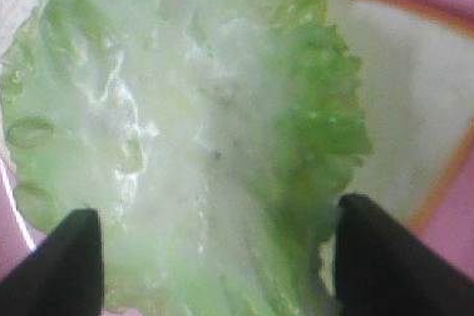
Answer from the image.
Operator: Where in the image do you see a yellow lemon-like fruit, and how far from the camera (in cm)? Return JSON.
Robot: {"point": null, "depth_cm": null}
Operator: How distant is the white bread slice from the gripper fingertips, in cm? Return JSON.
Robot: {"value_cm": 6.2}
